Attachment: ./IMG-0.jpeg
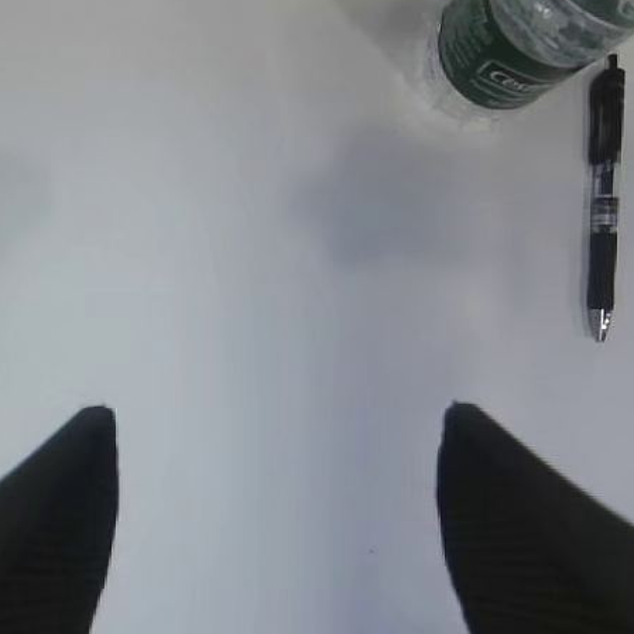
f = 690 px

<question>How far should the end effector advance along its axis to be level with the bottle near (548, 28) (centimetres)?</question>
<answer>Around 17.1 cm.</answer>
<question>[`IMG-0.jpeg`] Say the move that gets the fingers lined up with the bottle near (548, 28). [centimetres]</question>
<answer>10.0 cm to the right; 6.4 cm up.</answer>
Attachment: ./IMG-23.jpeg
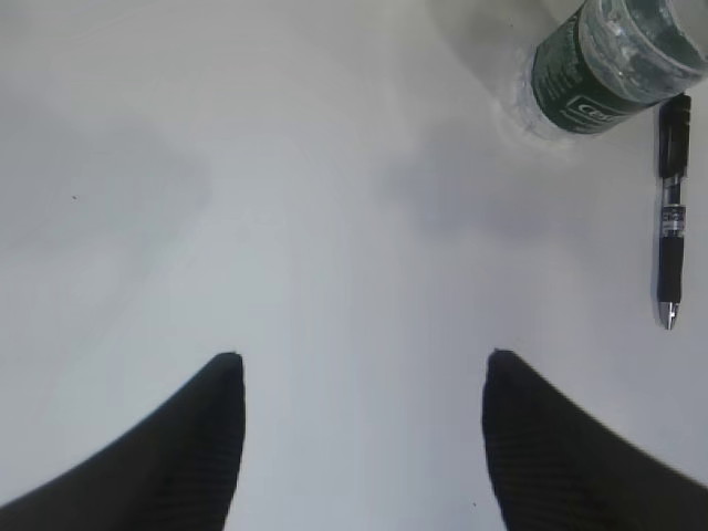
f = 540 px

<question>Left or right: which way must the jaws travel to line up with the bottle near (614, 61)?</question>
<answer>Right.</answer>
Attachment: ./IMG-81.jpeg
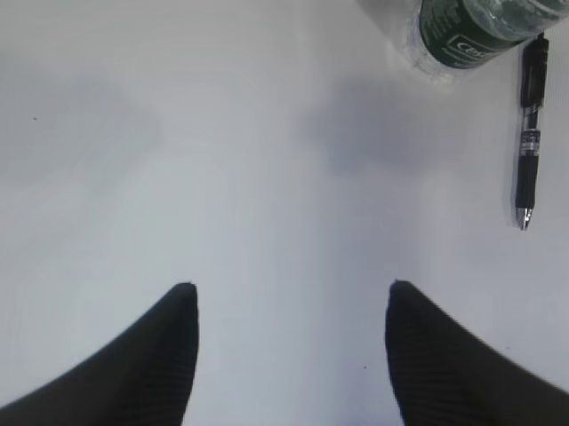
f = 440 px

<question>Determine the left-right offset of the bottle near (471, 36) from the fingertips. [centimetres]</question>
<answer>10.2 cm to the right.</answer>
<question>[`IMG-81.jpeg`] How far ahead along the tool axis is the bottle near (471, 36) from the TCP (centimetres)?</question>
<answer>Around 16.6 cm.</answer>
